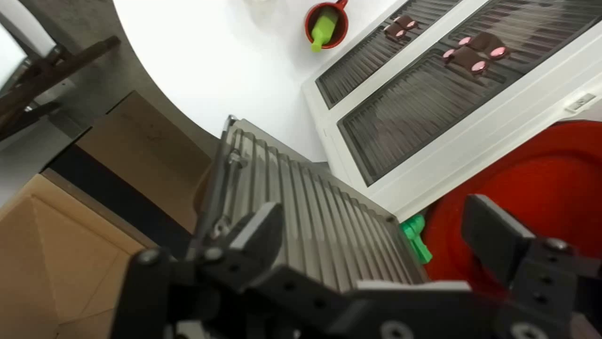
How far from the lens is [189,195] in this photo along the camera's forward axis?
1.37 meters

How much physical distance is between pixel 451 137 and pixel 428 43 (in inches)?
10.01

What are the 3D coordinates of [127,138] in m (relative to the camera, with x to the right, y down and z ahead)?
(-0.650, -0.118, 1.294)

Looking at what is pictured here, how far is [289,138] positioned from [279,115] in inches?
2.83

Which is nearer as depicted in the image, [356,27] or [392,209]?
[392,209]

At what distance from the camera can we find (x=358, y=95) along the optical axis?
61.9 centimetres

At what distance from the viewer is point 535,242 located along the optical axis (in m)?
0.12

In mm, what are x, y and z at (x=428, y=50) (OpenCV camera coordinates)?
(203, -190, 548)

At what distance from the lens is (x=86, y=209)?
94.0 cm

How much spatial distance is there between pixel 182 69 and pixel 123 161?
52.0 cm

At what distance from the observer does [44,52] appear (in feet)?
3.84

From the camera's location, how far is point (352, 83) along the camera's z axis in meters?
0.69

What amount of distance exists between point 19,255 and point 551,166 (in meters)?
1.11

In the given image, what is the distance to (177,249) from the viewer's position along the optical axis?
1.12 metres

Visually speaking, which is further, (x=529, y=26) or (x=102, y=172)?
(x=102, y=172)

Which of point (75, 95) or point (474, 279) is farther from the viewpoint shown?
point (75, 95)

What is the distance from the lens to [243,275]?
10.2 cm

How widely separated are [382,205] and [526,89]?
7.33 inches

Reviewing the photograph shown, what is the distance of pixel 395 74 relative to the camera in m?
0.58

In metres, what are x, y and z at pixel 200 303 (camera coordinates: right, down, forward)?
(-0.028, 0.038, 0.097)

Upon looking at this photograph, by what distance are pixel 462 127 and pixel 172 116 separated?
1525 millimetres

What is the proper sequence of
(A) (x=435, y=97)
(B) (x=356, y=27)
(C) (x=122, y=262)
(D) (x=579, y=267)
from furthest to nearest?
1. (C) (x=122, y=262)
2. (B) (x=356, y=27)
3. (A) (x=435, y=97)
4. (D) (x=579, y=267)

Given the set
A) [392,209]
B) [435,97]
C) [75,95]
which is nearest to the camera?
[392,209]
